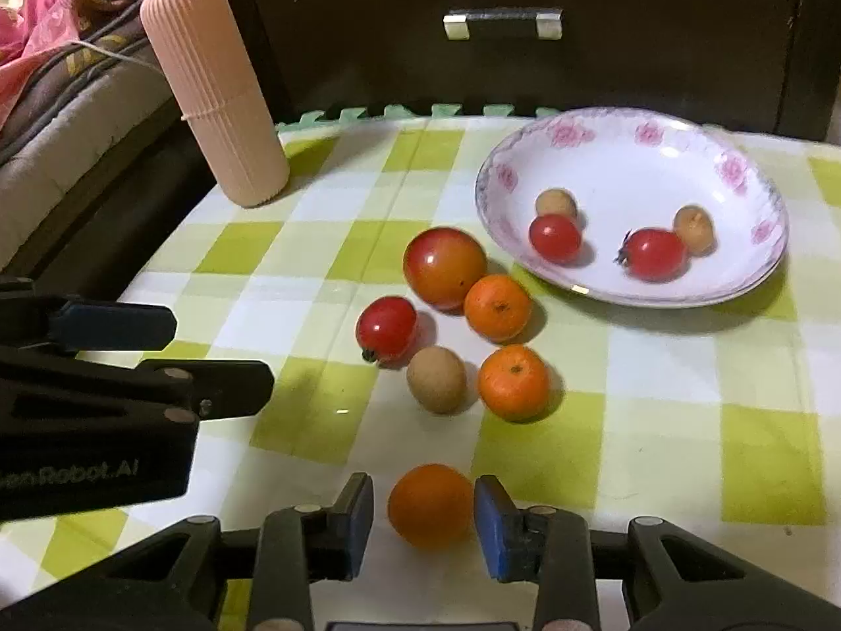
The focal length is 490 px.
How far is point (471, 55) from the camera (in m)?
0.343
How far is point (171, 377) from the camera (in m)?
0.121
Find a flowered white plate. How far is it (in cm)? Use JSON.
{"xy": [631, 166], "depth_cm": 28.8}
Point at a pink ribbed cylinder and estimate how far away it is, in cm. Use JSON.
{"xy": [188, 23], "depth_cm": 22.3}
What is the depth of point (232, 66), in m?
0.264
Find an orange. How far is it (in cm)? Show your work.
Position in the image: (496, 303)
Edges: (472, 287), (523, 328)
Size in the image = sqrt((523 - 472)^2 + (328 - 287)^2) = 65 px
Actual size ≈ 3.1 cm
Depth = focal length * actual size / size in the image = 490 * 3.1 / 65 = 23.4 cm
